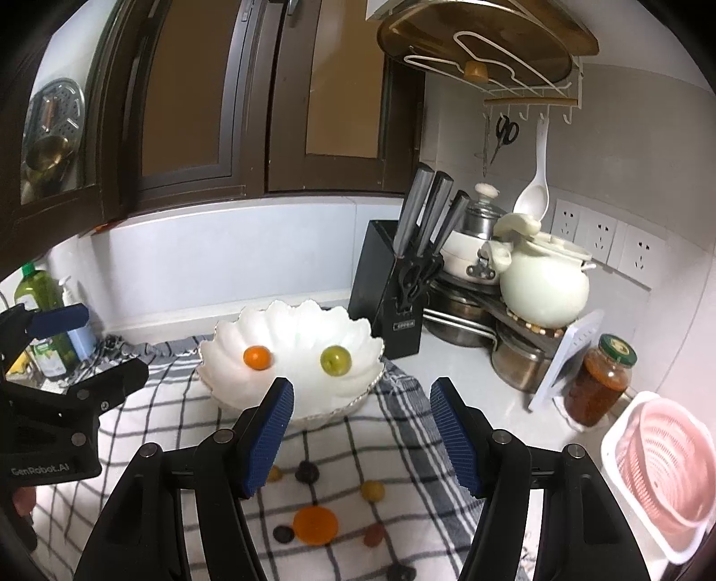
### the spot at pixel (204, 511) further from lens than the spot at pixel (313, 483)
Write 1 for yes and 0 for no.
0

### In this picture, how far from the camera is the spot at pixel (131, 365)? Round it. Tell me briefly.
That's 10 centimeters.

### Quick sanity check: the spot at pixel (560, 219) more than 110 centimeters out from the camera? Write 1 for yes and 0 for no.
0

